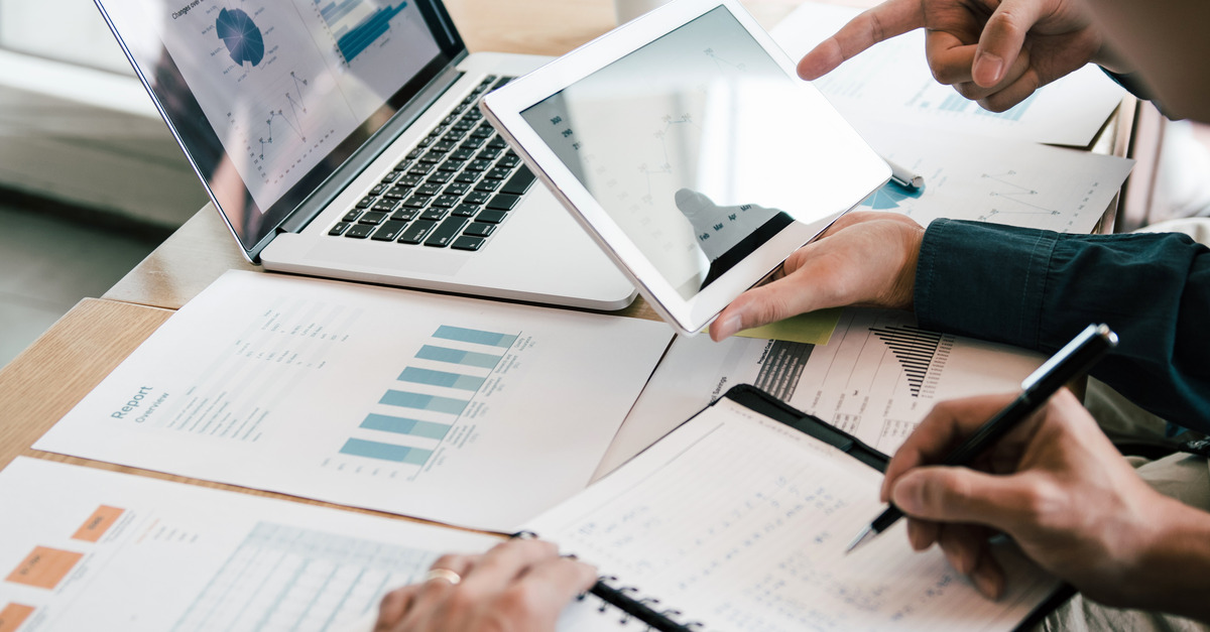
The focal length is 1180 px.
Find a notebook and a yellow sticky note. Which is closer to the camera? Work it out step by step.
Notebook: pixel (764, 535), depth ≈ 55.2 cm
Yellow sticky note: pixel (800, 329), depth ≈ 68.4 cm
Comparison: 55.2 < 68.4
Closer: notebook
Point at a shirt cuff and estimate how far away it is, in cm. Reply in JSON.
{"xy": [982, 280], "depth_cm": 65.9}
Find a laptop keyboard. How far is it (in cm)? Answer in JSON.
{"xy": [444, 186], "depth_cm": 82.6}
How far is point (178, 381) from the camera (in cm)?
70.0
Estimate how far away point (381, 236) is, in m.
0.788
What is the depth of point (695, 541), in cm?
55.1
